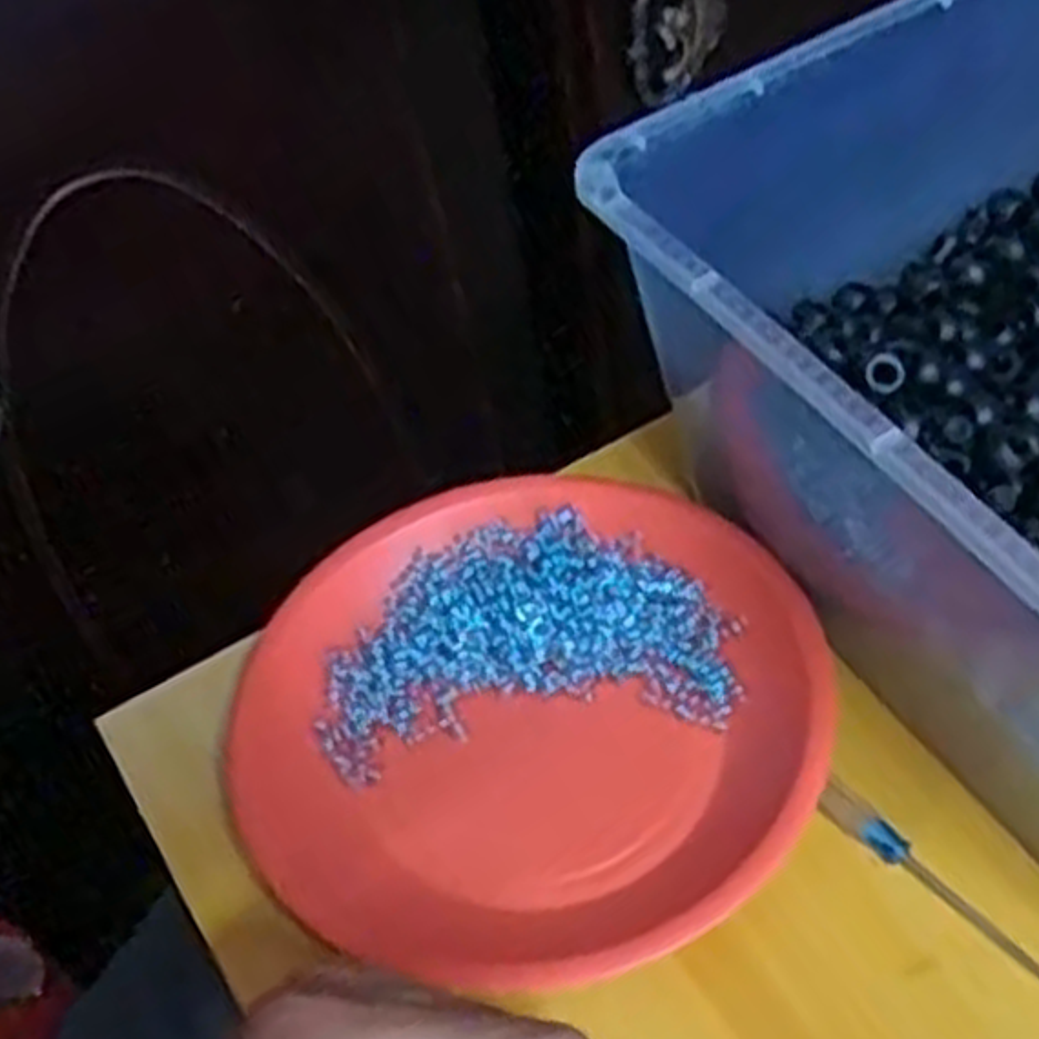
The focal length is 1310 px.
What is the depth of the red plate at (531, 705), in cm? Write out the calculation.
Edge pixels: (227, 735), (835, 735)
Physical size ≈ 21.3 cm
Size in the image = 835 − 227 = 608 px
Distance = focal length × physical size ÷ size in the image = 1310 × 21.3 ÷ 608 = 45.9 cm
